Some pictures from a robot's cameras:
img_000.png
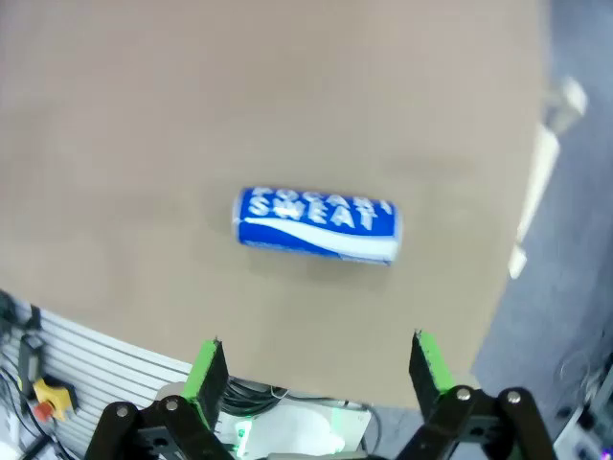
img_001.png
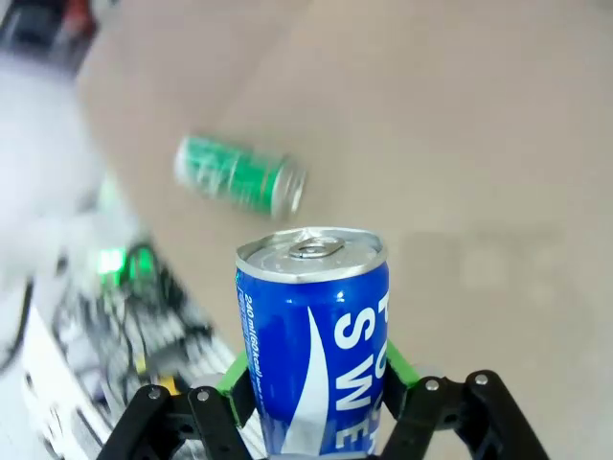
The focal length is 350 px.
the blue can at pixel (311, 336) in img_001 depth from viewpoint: 9.4 centimetres
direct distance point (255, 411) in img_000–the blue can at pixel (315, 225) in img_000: 34.1 centimetres
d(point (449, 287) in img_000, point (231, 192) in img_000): 22.7 centimetres
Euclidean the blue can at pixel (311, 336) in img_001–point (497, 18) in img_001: 32.5 centimetres
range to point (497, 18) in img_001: 24.5 centimetres
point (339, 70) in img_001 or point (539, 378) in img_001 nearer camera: point (539, 378) in img_001
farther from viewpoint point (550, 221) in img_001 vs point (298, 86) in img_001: point (298, 86) in img_001
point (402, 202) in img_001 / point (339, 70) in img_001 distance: 14.3 centimetres
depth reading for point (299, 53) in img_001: 32.8 centimetres
